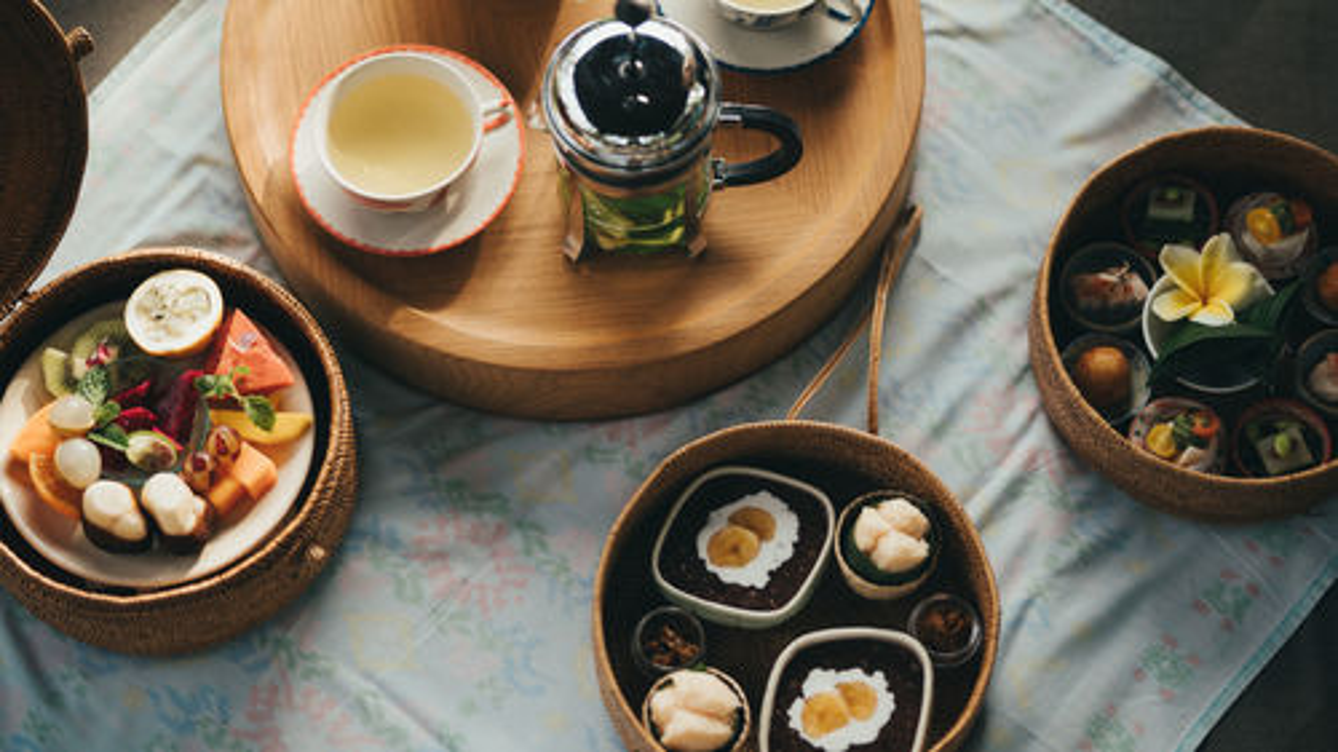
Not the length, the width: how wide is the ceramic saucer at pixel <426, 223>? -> About 0.14 metres
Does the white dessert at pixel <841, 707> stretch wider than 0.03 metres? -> Yes
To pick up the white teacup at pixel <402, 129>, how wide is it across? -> About 0.10 metres
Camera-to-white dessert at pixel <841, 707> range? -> About 1.23 metres
